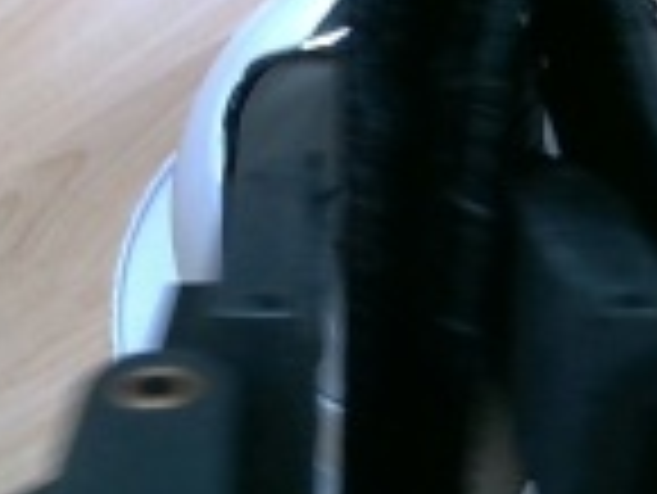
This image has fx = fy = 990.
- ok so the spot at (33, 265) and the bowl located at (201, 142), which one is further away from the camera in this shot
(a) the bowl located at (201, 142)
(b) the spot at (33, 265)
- (b) the spot at (33, 265)
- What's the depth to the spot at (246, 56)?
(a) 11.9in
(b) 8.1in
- (b) 8.1in
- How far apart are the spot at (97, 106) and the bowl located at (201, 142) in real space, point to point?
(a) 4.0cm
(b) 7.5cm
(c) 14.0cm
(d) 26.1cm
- (c) 14.0cm
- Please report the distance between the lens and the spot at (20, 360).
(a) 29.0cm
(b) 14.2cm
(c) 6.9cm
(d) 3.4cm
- (a) 29.0cm
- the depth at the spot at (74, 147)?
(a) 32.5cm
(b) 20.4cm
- (a) 32.5cm
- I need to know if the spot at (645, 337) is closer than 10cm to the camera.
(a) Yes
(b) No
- (a) Yes
